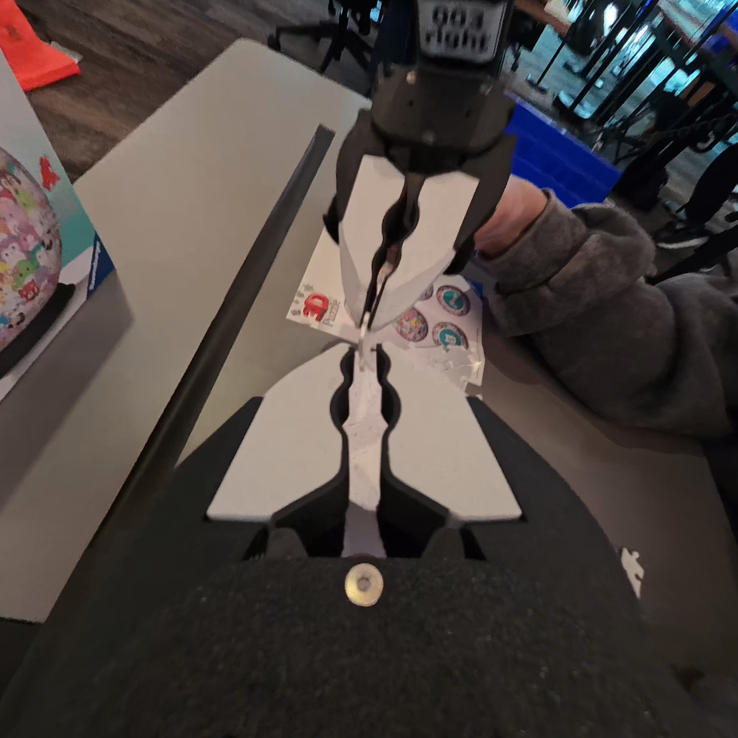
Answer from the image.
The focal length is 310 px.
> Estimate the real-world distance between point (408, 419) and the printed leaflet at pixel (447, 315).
About 11.5 inches, straight-line.
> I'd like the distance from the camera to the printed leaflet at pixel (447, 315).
Maybe 14.0 inches.
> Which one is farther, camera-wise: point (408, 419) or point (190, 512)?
The farther one is point (408, 419).
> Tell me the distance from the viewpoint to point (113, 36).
It's about 53.6 inches away.
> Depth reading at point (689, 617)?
Approximately 11.3 inches.
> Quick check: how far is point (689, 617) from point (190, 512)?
It's about 17.8 inches.
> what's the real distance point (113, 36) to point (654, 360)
roughly 89.7 inches
